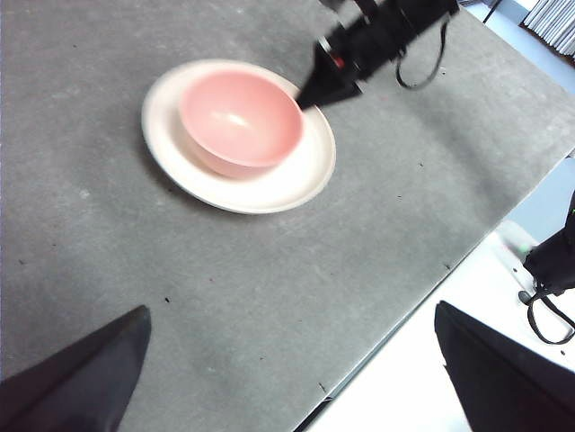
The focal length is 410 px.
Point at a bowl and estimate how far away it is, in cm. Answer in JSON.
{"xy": [240, 121], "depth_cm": 48.6}
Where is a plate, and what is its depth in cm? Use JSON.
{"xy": [270, 185], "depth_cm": 46.0}
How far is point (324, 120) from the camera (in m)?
0.523
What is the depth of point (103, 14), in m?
0.552
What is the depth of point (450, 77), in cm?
74.0
